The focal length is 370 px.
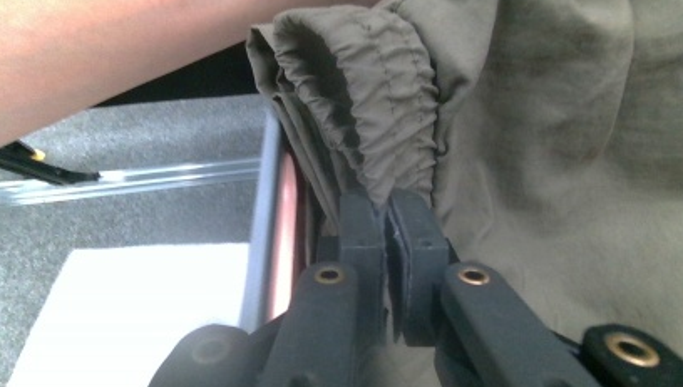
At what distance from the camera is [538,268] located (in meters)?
0.162

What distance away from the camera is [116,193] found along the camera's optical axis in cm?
108.4

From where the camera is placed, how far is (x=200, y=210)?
3.412ft

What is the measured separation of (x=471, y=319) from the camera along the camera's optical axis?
60mm

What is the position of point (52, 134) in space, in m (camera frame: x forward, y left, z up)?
(1.241, 0.981, 0.199)

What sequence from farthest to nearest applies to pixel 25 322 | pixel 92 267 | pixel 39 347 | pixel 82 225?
pixel 82 225 > pixel 25 322 > pixel 92 267 > pixel 39 347

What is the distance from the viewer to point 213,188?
42.72 inches

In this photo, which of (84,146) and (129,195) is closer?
(129,195)

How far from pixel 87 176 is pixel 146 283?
1157mm

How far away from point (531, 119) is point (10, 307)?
1.185 metres

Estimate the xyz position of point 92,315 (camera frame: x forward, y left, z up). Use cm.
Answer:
(17.2, 11.8, -5.8)

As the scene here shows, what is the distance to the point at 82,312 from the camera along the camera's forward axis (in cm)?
17.3

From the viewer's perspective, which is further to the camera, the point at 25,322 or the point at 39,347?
the point at 25,322

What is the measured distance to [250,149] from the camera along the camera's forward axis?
117.0 cm

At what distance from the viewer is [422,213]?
0.088m

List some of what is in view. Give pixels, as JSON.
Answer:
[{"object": "bare forearm", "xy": [118, 52]}]

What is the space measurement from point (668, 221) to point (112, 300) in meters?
0.262

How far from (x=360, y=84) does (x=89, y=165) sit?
1334 millimetres
